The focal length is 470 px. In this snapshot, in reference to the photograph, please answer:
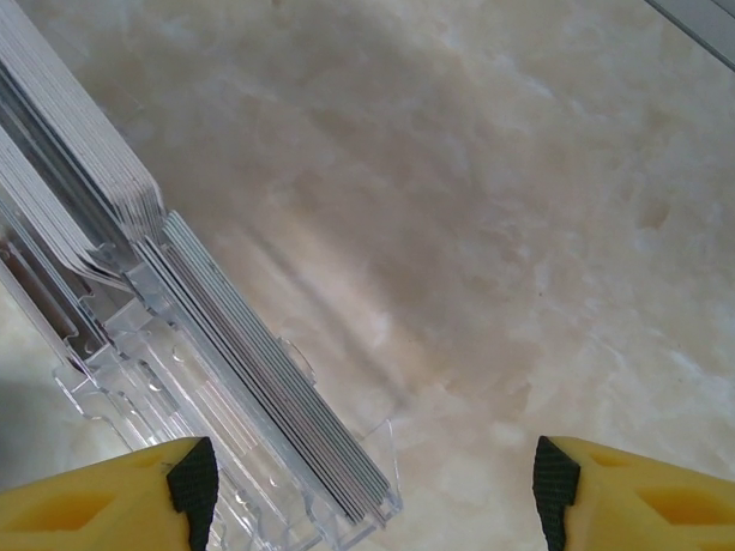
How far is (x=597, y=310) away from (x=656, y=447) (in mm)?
72

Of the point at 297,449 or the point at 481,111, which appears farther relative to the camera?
the point at 481,111

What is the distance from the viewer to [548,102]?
23.5 cm

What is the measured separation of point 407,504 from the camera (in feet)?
0.74

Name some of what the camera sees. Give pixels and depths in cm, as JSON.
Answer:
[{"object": "cards", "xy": [265, 386], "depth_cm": 11.3}]

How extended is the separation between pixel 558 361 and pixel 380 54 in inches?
6.93

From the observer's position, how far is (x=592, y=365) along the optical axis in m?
0.23

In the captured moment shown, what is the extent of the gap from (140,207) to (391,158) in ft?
0.46

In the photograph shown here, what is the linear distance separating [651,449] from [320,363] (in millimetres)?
167

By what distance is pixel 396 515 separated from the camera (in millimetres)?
224

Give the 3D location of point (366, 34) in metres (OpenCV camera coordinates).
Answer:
(-0.001, -0.122, 0.238)

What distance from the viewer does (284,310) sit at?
231 mm

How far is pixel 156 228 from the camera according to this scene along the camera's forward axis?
0.401 feet

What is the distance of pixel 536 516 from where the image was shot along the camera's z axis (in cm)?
22.3

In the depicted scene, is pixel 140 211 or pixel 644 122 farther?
pixel 644 122

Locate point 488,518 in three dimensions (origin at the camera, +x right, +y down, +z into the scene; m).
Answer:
(0.058, 0.117, 0.224)

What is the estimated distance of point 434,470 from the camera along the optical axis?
0.23 meters
